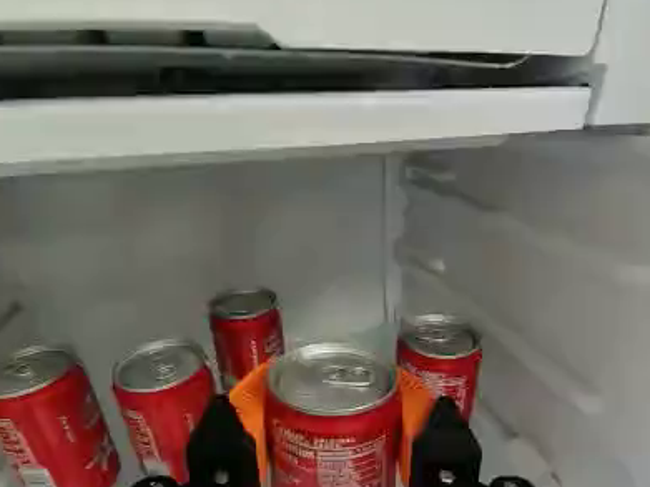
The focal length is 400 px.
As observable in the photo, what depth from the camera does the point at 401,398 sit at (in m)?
0.155

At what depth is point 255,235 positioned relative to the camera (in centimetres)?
42.1

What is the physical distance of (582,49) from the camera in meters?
0.162

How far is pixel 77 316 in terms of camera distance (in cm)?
39.2

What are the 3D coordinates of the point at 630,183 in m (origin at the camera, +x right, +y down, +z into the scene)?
(0.155, -0.030, 0.202)

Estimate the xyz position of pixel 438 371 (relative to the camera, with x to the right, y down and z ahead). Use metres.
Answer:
(0.072, 0.081, 0.238)

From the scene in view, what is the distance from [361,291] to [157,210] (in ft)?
0.769

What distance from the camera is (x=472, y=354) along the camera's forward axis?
0.242m

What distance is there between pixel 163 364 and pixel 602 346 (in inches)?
10.38

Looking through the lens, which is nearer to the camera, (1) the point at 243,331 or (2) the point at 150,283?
(1) the point at 243,331

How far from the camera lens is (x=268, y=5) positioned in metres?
0.128

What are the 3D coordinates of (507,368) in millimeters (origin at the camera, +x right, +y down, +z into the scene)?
(144, 98, 295)

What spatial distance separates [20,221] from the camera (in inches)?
14.23

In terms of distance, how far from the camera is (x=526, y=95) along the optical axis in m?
0.164

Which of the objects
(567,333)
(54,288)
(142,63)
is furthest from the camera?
(54,288)

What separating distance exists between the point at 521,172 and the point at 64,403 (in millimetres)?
326

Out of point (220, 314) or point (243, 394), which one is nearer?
point (243, 394)

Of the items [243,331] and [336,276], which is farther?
[336,276]

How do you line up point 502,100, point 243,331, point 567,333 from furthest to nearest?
point 243,331, point 567,333, point 502,100

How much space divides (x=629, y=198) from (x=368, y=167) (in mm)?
261

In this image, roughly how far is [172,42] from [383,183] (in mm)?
331

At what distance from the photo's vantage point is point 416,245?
0.423 m

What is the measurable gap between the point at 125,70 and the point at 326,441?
0.450 feet
